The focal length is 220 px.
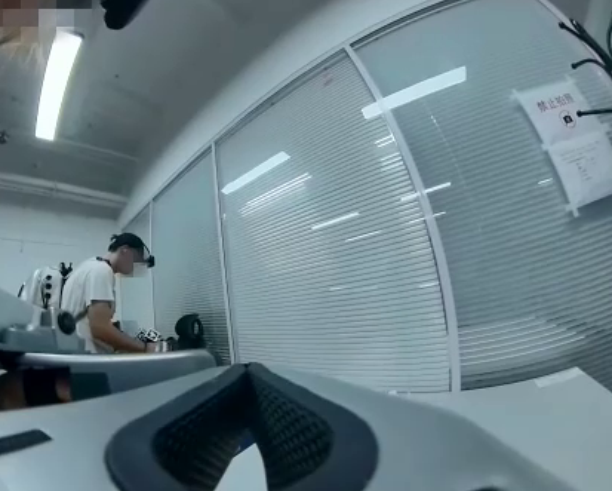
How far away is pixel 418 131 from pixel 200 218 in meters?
1.397

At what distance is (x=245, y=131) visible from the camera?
1.354 m

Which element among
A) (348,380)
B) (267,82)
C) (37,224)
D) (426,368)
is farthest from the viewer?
(37,224)

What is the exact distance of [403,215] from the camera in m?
0.861

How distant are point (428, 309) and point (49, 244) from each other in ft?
12.646

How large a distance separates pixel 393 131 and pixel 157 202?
2108 mm

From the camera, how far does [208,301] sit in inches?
52.38

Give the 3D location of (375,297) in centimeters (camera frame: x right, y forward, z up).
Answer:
(27.6, 87.6, -19.9)

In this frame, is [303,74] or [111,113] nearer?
[303,74]

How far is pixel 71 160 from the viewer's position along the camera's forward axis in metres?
1.953

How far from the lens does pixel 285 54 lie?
4.051 ft

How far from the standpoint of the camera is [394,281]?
2.789 ft

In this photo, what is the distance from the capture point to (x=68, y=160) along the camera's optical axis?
1.915 metres

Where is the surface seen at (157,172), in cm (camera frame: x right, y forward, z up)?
(-153.8, 196.0, 81.0)

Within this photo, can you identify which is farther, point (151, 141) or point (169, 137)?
point (151, 141)

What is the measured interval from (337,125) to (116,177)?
3435 mm

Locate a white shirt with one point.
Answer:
(86, 281)

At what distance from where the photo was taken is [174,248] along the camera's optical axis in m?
1.618
